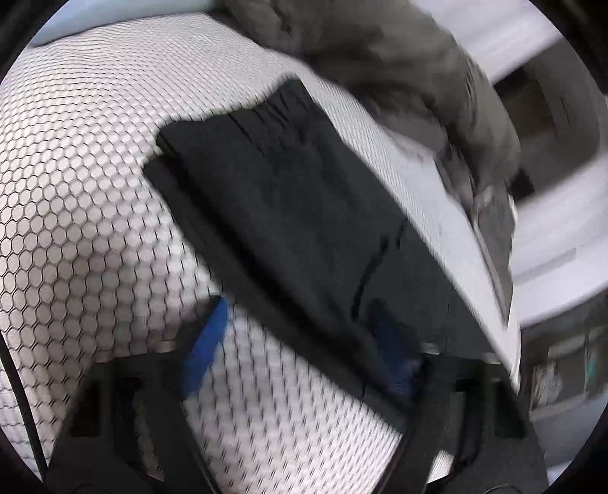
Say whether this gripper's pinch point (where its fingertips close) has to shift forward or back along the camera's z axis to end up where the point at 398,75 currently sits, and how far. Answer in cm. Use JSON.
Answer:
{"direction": "forward", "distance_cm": 21.1}

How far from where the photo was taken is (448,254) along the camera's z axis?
399 mm

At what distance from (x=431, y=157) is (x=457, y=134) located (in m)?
0.144

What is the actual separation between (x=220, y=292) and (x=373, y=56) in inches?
18.50

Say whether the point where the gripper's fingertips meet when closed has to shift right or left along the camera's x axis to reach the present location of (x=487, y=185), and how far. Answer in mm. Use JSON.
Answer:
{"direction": "right", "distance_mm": 639}

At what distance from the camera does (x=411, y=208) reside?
35.7 cm

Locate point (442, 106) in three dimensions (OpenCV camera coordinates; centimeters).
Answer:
(35.8, -34.6, 42.4)

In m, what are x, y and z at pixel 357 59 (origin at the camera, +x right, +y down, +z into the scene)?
(0.112, -0.352, 0.329)

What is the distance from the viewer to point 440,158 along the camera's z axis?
57.4 cm

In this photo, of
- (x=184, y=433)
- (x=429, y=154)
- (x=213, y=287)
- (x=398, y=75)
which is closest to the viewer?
(x=184, y=433)

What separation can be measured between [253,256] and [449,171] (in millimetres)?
696

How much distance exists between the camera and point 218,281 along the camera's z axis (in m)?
0.129

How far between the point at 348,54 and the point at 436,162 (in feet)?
1.372

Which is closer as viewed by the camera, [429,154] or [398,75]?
[398,75]

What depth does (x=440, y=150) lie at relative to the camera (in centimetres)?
55.0

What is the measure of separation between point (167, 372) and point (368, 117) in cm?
49.5

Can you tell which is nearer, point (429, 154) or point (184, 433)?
point (184, 433)

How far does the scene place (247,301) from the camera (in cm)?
13.1

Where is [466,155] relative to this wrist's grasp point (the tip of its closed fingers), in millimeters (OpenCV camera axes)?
(551, -331, 451)

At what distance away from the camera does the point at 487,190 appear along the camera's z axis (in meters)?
0.582

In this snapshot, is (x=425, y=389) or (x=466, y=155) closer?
(x=425, y=389)

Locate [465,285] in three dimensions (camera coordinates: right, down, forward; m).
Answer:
(0.366, 0.085, 0.414)

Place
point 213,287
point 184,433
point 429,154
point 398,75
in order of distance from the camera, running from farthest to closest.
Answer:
point 429,154
point 398,75
point 213,287
point 184,433

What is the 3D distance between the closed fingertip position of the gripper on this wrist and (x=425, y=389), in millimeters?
85

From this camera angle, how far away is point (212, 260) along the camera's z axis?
13.0cm

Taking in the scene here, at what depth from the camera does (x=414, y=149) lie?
1.606ft

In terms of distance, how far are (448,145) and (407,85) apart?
31.2cm
